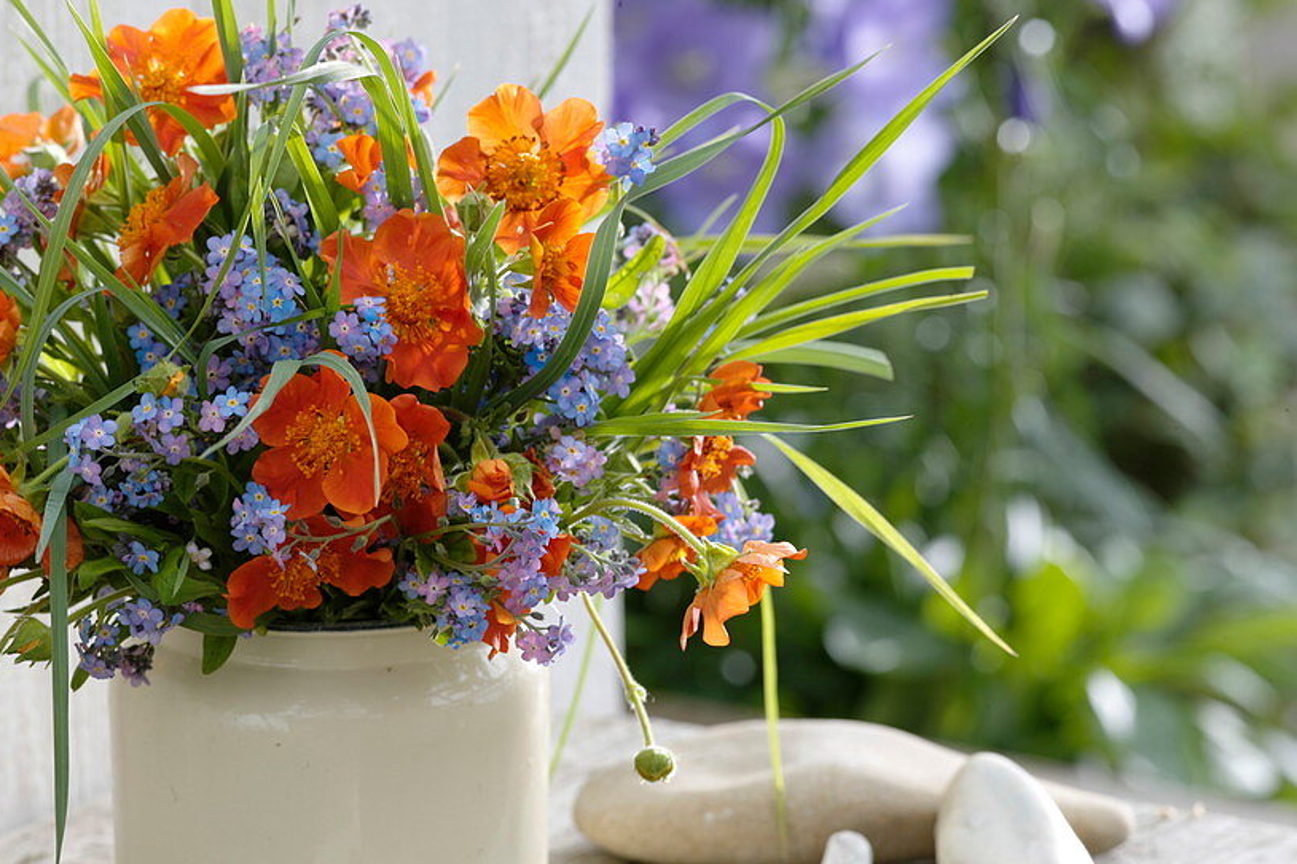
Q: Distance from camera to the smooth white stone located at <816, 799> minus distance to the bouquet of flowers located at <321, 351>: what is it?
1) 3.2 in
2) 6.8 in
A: 2
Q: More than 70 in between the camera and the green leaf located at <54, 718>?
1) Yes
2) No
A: 2
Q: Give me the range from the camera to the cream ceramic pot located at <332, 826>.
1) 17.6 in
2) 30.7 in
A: 2
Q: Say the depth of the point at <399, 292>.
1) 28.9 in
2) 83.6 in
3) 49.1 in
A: 1
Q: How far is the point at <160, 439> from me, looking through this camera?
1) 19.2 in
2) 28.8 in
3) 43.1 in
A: 2
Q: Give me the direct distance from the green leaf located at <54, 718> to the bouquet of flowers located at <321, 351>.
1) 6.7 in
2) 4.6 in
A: 2
